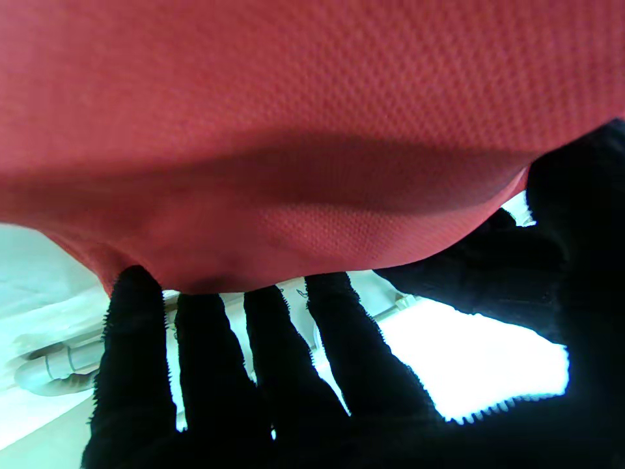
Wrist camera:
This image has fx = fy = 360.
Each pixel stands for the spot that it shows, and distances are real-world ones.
Between the spot at (142, 354) and the spot at (608, 165), the distance is 11.0 centimetres.
Along the depth axis, the spot at (34, 241) lies beyond the spot at (166, 175) by 3.7 centimetres.
The depth of the spot at (39, 234) is 10.0 centimetres.
Looking at the spot at (340, 315) and the spot at (608, 165), the camera sits closer to the spot at (608, 165).
A straight line from the spot at (39, 234) to the spot at (109, 417) would be 5.7 centimetres long.
The depth at the spot at (109, 417) is 8.0 centimetres.
The depth of the spot at (142, 354) is 9.2 centimetres.
As the crow flies, the spot at (166, 175) to the spot at (340, 315) is 6.8 centimetres.
